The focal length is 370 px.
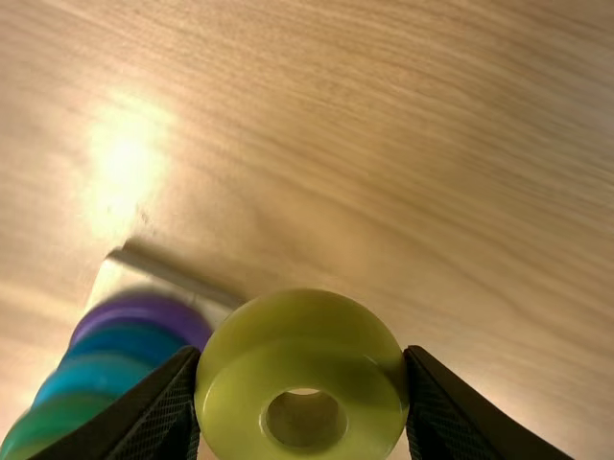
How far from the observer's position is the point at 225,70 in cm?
18.2

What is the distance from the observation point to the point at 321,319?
0.264 ft

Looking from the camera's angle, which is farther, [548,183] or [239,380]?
[548,183]

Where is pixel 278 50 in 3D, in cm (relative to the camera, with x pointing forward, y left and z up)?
(18.0, 1.1, 8.8)

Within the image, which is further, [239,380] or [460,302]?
[460,302]

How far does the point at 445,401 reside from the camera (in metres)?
0.07

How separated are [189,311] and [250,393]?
0.12 m

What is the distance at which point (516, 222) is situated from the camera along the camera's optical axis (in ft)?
0.69

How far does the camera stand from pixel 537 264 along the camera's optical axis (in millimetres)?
218

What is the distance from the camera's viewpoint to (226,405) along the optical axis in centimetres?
8.0

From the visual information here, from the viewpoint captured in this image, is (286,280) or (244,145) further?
(286,280)

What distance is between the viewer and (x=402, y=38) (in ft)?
0.59

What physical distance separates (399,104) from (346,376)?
0.15 m

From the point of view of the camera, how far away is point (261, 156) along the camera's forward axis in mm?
196

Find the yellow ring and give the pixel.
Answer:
(302, 329)

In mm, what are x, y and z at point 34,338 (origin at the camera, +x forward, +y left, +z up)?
(230, 167, -67)

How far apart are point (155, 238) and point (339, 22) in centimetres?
14.8

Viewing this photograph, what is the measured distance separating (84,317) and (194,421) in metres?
0.13
